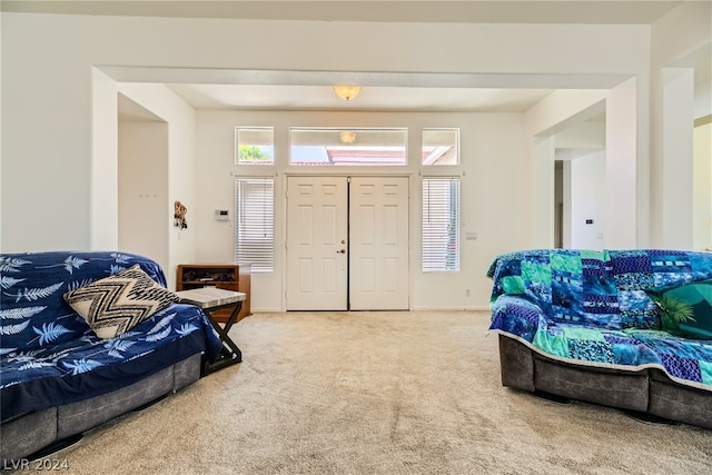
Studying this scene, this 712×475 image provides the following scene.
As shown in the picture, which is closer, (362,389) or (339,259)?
(362,389)

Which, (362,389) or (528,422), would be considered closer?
(528,422)

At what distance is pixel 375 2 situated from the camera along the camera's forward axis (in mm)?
2516

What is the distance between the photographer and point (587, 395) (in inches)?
82.4

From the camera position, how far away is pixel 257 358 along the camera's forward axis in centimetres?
300

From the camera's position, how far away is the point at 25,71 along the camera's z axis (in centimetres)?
265

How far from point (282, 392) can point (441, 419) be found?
3.69 feet

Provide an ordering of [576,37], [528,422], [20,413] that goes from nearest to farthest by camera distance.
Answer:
[20,413] → [528,422] → [576,37]

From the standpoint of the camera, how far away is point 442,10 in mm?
2617

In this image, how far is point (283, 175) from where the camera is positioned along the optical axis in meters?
4.72

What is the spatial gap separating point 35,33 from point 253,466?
12.1 feet

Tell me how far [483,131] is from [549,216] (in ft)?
5.11

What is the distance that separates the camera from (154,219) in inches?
157

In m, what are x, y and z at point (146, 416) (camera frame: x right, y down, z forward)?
(-1.32, 1.13, 2.05)

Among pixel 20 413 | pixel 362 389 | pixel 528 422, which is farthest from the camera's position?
pixel 362 389

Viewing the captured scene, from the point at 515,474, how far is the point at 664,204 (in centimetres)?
264

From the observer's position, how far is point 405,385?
97.3 inches

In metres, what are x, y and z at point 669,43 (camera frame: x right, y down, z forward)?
(2.60, -1.60, 2.69)

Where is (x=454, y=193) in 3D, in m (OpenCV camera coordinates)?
(1.47, -0.66, 4.84)

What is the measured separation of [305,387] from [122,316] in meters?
1.35

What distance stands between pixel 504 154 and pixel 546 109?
802 mm

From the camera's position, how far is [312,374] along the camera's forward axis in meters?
2.66
